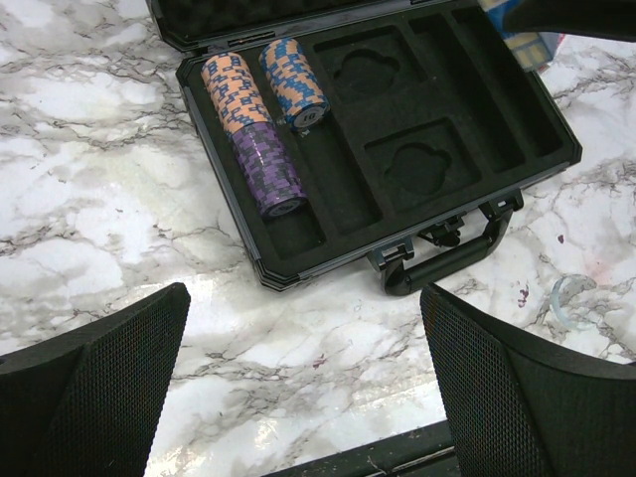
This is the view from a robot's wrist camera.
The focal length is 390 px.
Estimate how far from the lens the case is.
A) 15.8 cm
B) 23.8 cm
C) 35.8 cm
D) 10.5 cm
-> C)
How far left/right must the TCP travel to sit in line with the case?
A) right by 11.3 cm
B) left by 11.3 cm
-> A)
